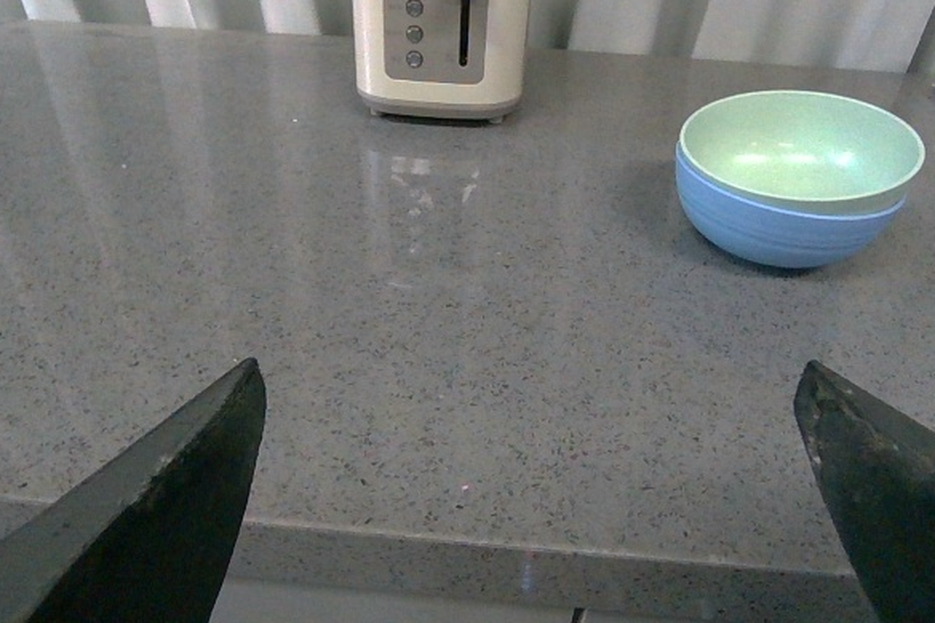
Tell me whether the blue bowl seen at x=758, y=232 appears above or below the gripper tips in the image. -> above
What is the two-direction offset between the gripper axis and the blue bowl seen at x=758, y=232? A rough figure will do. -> right by 16cm, then down by 11cm
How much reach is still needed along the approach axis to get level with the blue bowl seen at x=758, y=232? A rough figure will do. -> 25cm
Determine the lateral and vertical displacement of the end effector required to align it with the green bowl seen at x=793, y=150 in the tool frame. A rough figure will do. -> right by 23cm, then down by 10cm
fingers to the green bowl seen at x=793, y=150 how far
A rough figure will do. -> 43cm
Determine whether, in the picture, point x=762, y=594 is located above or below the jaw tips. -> below
